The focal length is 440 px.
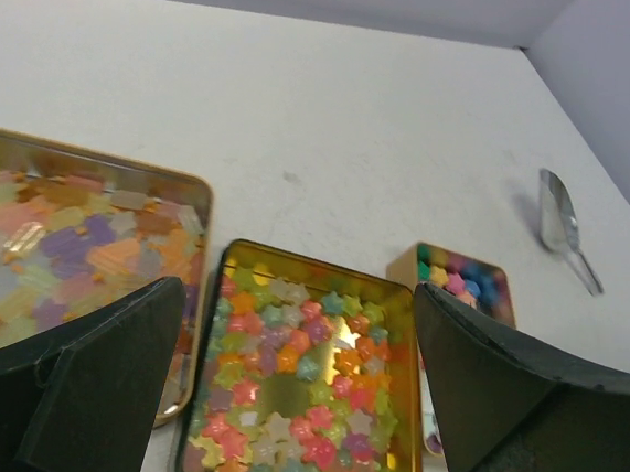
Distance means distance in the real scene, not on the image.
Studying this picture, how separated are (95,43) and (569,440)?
50.8cm

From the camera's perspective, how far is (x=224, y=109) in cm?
46.5

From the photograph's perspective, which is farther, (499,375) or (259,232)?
(259,232)

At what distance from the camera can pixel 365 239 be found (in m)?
0.457

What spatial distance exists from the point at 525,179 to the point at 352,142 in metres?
0.293

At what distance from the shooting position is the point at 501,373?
8.1 centimetres

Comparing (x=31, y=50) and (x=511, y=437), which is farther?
(x=31, y=50)

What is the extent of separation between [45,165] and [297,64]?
0.329 meters

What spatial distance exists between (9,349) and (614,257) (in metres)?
0.744

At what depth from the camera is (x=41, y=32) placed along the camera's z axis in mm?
416

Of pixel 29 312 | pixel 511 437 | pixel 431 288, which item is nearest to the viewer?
pixel 511 437

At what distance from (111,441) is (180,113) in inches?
15.36

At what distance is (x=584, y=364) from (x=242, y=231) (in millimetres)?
344

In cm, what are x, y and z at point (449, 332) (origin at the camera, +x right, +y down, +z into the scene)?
(3.5, 2.5, 11.1)

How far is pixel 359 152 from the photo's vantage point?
0.519 metres

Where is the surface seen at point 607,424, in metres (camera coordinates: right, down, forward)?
(0.035, 0.023, 0.052)

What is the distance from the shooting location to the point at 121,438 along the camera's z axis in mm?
104

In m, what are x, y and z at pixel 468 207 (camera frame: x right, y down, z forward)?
(0.195, -0.036, 0.552)

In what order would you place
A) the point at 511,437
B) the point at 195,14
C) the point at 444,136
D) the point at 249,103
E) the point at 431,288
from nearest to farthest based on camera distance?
the point at 511,437
the point at 431,288
the point at 249,103
the point at 195,14
the point at 444,136

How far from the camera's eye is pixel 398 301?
391 mm

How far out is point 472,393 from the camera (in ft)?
0.313

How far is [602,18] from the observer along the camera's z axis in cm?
78.3

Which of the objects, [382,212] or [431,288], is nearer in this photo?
[431,288]
